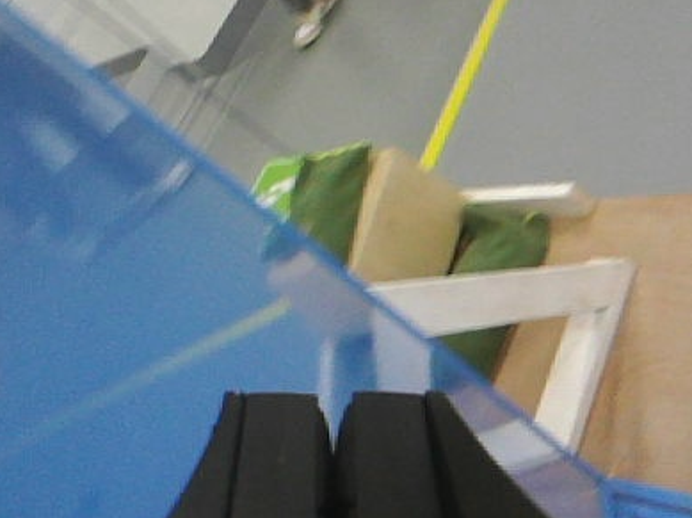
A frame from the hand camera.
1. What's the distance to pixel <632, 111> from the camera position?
Around 175 cm.
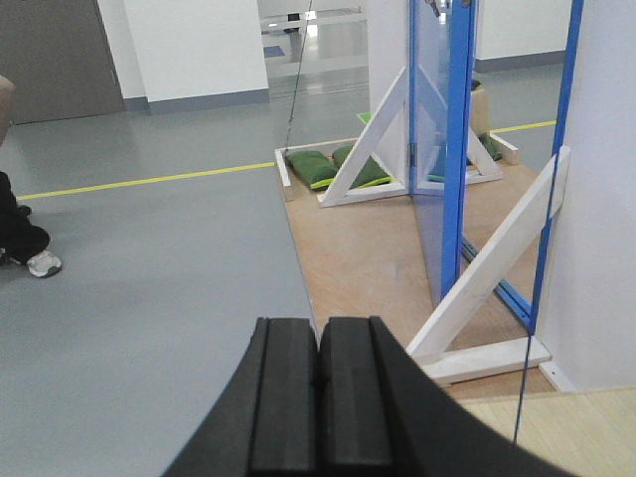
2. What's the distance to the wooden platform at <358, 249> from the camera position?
Around 191 cm.
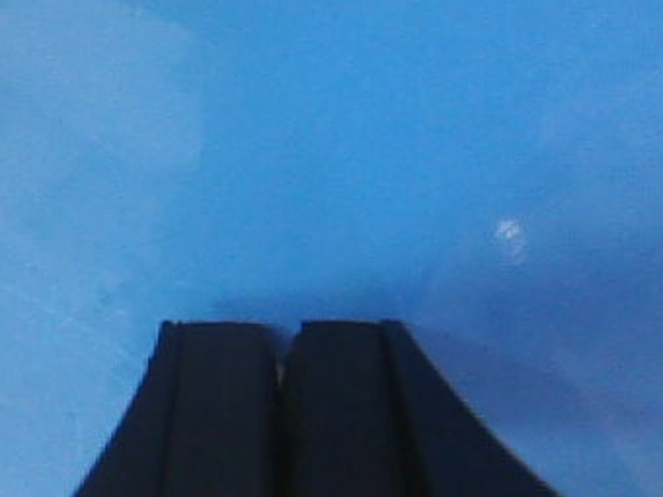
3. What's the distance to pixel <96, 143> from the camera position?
Around 11 cm.
